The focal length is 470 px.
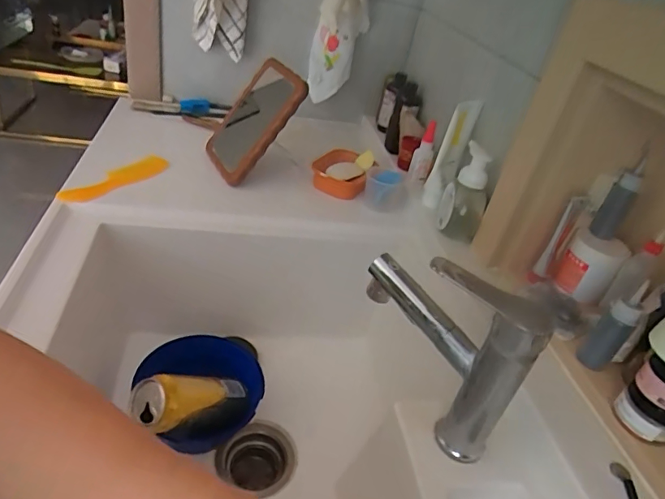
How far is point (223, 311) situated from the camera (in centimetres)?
79.5

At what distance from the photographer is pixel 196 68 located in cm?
112.7

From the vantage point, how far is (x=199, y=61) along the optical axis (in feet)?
3.63

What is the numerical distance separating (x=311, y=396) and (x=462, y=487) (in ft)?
1.22

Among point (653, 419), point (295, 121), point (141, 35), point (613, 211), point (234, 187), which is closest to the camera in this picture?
point (653, 419)

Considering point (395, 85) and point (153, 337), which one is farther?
point (395, 85)

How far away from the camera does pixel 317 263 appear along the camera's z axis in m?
0.76

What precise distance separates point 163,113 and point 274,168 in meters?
0.32

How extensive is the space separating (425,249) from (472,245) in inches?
2.96

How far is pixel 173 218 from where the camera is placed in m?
0.73

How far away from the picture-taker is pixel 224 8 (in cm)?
96.0

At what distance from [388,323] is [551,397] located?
0.999 ft

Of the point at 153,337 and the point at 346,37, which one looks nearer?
the point at 153,337

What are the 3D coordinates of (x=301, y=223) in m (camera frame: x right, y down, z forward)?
(-0.052, -0.043, 0.785)

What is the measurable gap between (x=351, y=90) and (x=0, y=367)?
1.01 meters

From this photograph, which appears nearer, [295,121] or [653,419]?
[653,419]

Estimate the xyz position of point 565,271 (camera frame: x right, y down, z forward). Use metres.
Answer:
(0.309, 0.029, 0.618)

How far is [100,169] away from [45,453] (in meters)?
0.87

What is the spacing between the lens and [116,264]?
28.63 inches

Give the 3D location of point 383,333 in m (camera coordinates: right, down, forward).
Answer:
(0.087, 0.142, 0.796)

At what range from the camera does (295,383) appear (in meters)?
0.80

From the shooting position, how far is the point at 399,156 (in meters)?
0.94

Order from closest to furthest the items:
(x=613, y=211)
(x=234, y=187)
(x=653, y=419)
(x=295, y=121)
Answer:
1. (x=653, y=419)
2. (x=613, y=211)
3. (x=234, y=187)
4. (x=295, y=121)
